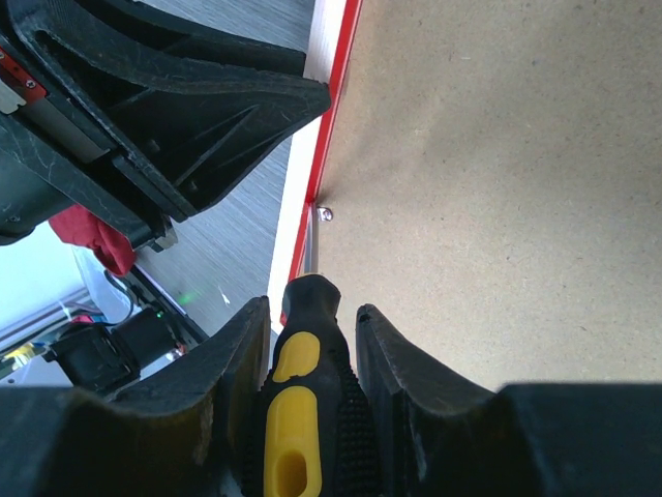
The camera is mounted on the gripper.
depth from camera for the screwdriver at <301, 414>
9.5 centimeters
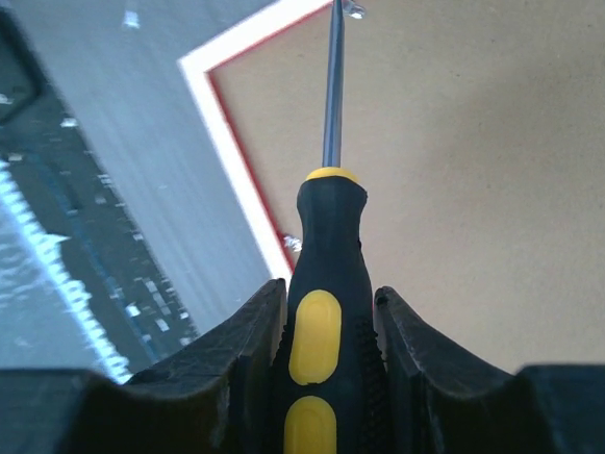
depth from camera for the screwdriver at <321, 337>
10.5 centimeters
